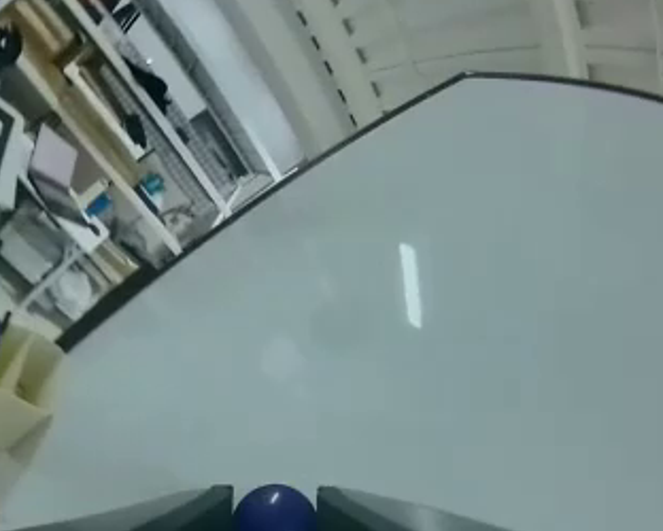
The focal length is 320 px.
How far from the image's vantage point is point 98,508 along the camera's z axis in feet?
0.47

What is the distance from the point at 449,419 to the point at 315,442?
6.9 cm

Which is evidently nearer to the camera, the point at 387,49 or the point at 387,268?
the point at 387,268

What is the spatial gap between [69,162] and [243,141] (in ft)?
3.65

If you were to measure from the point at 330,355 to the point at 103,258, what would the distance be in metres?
2.07

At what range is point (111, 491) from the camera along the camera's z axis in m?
0.15

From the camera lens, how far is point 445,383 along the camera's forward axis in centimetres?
15.5

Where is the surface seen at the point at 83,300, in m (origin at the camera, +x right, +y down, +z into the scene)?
(-1.588, 0.161, 1.711)

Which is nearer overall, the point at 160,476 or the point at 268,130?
the point at 160,476

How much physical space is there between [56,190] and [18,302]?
0.84 m

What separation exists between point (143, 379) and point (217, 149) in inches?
90.45

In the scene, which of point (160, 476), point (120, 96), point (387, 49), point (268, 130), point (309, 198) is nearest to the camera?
point (160, 476)

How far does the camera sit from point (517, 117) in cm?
36.0

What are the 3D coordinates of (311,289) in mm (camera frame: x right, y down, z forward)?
(-15, 19, 249)

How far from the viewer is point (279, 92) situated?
2538mm

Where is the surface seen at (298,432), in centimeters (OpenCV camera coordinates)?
(-1.6, 9.0, 15.7)

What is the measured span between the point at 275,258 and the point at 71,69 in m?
2.00

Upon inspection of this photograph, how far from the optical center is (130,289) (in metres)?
0.37

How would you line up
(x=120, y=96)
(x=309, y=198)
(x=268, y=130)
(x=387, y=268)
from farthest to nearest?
(x=268, y=130)
(x=120, y=96)
(x=309, y=198)
(x=387, y=268)

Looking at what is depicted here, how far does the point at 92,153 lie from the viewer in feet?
4.83

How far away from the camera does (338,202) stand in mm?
341

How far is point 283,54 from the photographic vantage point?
89.62 inches

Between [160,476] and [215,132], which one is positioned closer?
[160,476]
